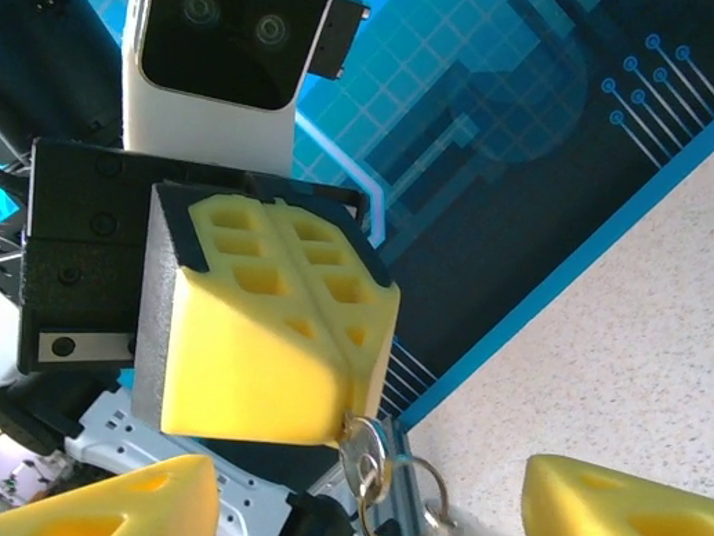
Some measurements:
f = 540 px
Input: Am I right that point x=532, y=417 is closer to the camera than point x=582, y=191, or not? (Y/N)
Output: Y.
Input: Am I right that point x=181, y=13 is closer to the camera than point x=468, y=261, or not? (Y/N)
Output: Y.
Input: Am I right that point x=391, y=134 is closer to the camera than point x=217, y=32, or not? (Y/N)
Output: N.
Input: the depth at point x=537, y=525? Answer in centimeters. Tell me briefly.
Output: Around 9 cm.
